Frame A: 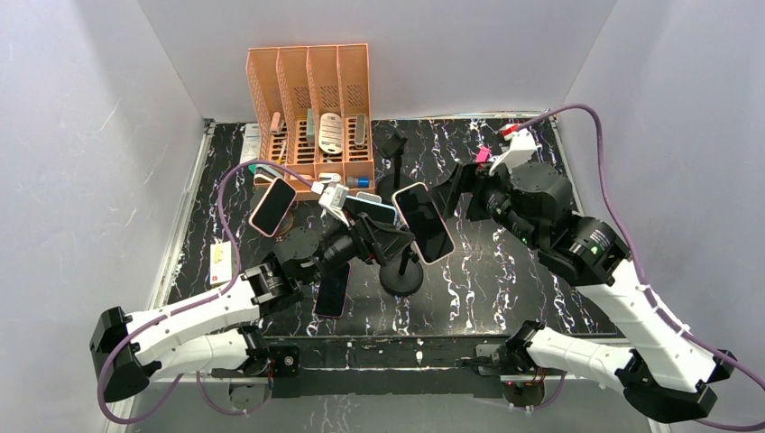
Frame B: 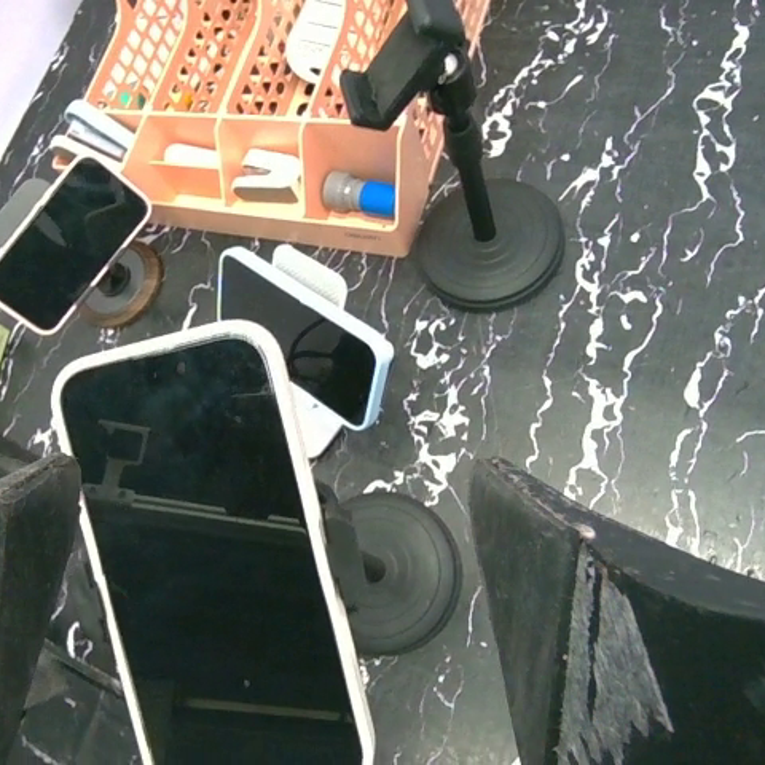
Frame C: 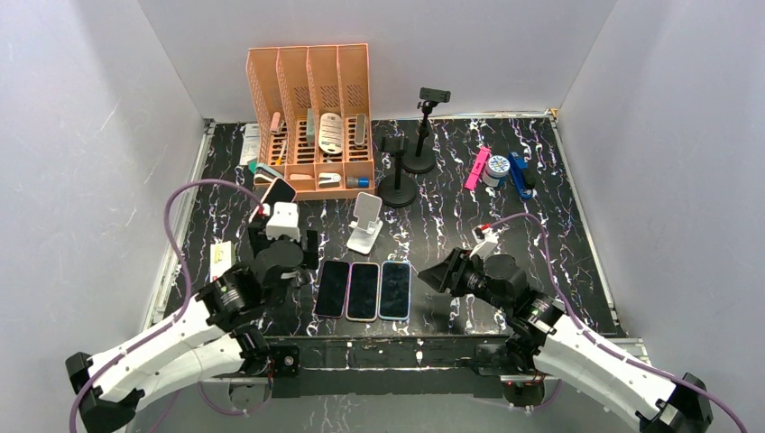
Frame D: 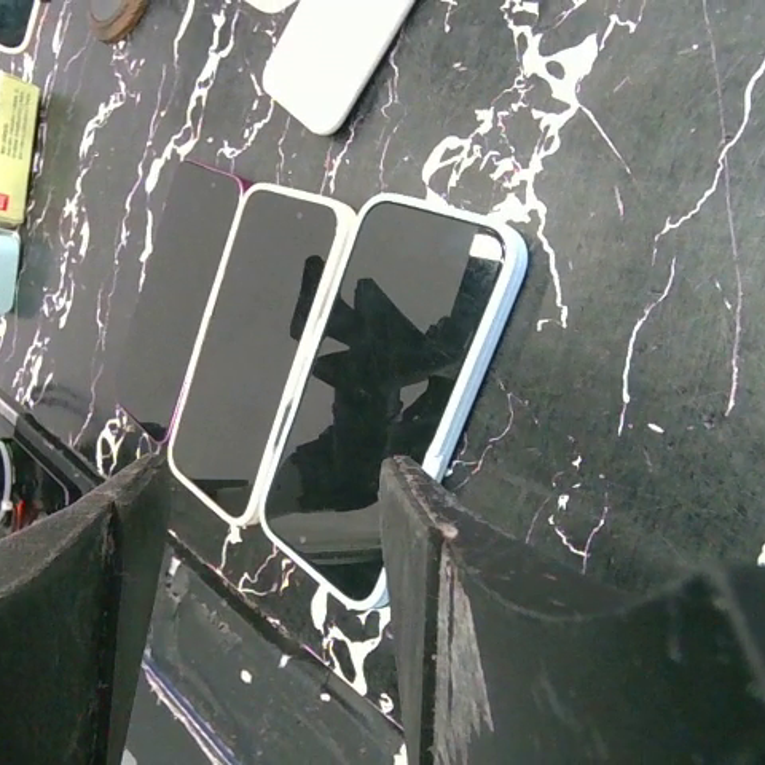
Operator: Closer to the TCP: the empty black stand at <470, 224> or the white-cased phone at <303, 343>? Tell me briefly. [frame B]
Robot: Closer one's the white-cased phone.
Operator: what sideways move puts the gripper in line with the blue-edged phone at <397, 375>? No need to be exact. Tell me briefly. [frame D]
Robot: 4 cm to the right, approximately.
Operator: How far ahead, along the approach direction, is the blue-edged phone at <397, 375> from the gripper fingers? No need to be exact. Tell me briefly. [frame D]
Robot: I'd say 9 cm.
